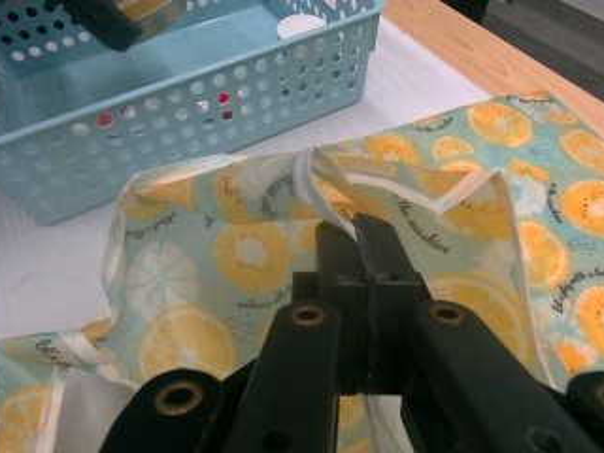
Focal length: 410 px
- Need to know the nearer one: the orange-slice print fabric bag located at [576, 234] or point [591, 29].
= orange-slice print fabric bag located at [576, 234]
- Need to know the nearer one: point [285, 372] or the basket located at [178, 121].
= point [285, 372]
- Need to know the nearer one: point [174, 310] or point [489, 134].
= point [174, 310]
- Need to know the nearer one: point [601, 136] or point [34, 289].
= point [34, 289]
